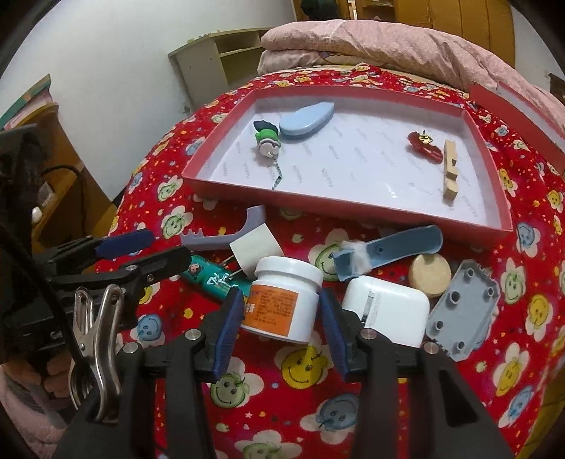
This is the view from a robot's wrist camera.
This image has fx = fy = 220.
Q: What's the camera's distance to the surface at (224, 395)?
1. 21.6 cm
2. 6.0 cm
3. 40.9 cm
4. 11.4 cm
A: 4.
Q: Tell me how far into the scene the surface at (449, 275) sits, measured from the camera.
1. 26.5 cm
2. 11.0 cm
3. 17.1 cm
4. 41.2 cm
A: 2.
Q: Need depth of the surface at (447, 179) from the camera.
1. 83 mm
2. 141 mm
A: 2.
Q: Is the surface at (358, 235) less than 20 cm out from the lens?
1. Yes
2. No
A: 1.
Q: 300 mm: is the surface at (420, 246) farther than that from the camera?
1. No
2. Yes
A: 1.
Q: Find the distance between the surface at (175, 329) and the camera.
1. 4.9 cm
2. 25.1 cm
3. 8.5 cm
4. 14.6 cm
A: 4.
